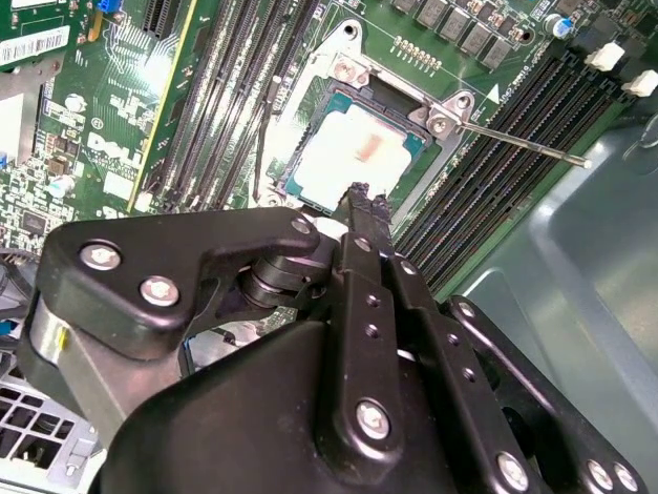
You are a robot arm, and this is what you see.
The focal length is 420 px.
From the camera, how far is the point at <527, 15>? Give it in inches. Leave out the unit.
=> 6.2
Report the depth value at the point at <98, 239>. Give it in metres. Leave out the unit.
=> 0.073
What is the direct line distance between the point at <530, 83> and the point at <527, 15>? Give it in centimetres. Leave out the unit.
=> 2.5
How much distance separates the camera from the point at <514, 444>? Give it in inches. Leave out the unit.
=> 2.8
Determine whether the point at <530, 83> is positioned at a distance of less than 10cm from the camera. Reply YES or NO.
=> NO
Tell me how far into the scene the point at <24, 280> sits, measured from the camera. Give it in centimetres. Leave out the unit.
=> 24.2
